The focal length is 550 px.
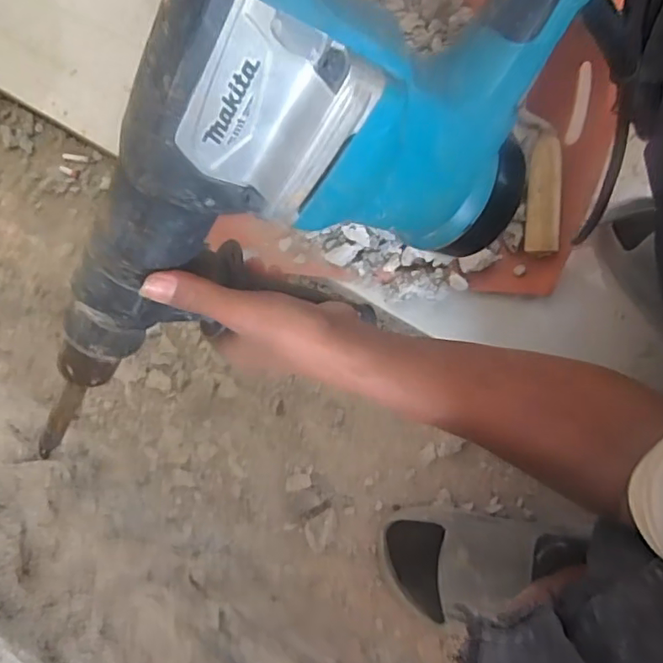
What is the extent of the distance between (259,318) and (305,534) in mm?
323

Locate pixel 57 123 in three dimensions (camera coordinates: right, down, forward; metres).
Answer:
(-0.340, -0.258, 0.680)

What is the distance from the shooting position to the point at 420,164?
11.73 inches

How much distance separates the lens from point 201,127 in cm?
24.8

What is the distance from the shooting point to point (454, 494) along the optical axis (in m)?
0.595

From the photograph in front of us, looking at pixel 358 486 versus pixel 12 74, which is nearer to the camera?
pixel 358 486

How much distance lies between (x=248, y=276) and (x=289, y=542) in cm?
31.9

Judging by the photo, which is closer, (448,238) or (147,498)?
(448,238)

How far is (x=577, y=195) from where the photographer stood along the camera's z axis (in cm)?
59.3

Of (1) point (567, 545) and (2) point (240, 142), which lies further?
(1) point (567, 545)

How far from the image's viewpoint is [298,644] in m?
0.465

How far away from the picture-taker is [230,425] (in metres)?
0.607

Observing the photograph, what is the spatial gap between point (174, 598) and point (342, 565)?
0.703ft

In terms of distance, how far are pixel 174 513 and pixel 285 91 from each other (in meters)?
0.449

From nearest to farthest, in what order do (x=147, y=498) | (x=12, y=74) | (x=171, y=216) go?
(x=171, y=216) < (x=147, y=498) < (x=12, y=74)

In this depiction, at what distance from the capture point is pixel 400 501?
588 mm

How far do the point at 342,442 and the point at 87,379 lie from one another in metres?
0.290

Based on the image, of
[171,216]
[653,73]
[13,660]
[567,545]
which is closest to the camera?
[13,660]

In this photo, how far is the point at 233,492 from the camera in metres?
0.579

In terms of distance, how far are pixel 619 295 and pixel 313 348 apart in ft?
1.486

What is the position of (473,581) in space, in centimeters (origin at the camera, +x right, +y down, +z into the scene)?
(12.9, 22.7, 49.8)

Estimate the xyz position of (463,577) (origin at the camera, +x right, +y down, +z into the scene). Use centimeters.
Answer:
(12.0, 22.4, 49.9)

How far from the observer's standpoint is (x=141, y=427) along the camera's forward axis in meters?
0.596
